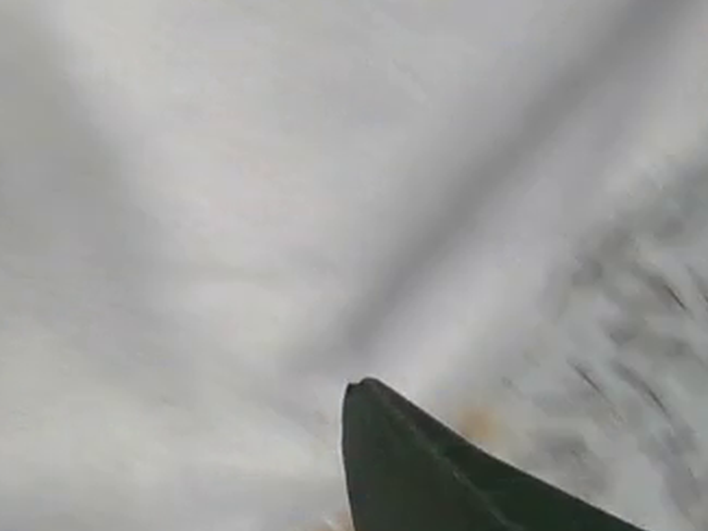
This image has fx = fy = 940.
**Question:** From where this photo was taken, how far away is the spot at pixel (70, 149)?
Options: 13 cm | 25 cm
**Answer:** 25 cm

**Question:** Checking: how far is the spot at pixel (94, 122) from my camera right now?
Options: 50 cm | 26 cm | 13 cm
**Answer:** 26 cm

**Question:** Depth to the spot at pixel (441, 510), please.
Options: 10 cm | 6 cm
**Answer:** 10 cm

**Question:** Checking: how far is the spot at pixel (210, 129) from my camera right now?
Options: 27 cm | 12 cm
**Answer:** 27 cm

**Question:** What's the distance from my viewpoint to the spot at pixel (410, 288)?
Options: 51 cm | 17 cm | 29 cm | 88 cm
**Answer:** 29 cm

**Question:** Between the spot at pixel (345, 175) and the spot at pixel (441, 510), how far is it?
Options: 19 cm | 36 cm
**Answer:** 19 cm

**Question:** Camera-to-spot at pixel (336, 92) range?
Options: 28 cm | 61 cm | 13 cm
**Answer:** 28 cm

